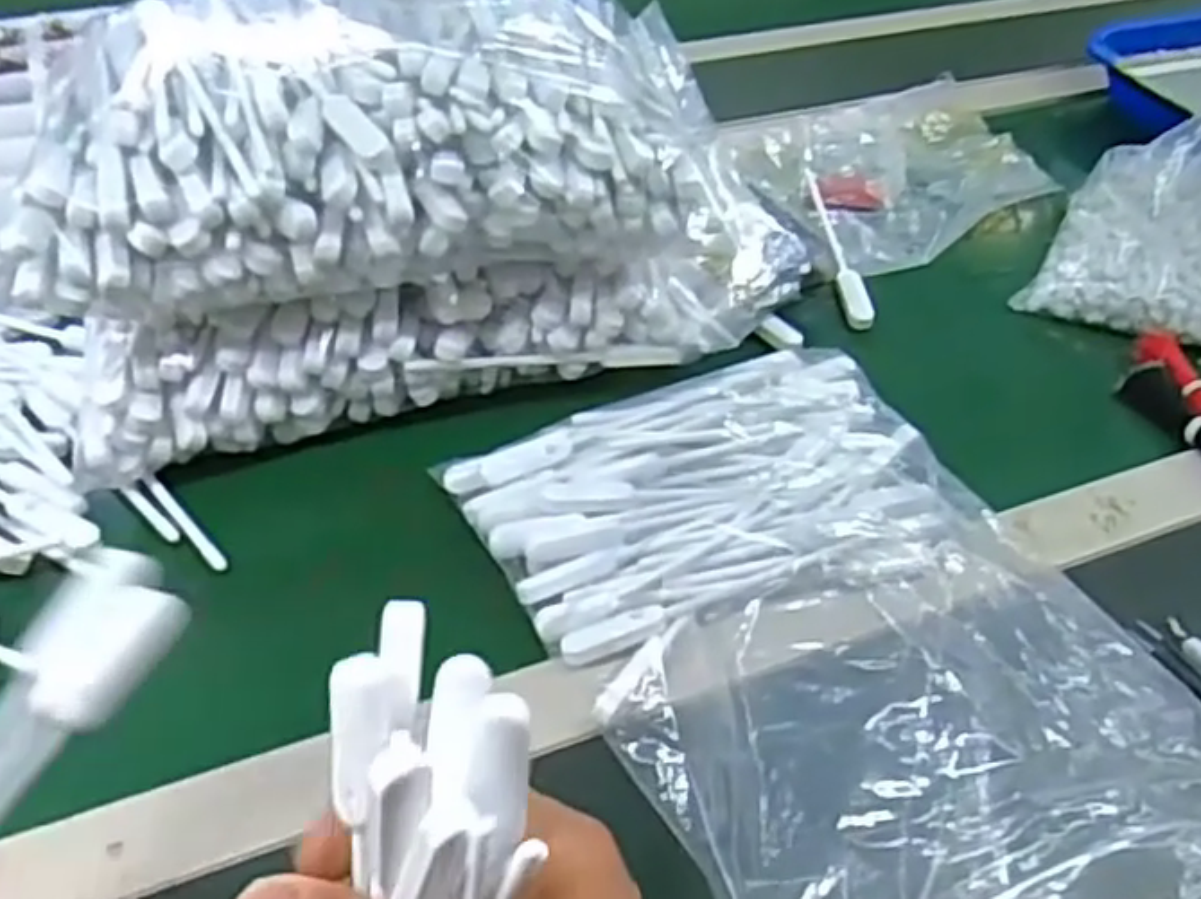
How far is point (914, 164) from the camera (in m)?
0.745
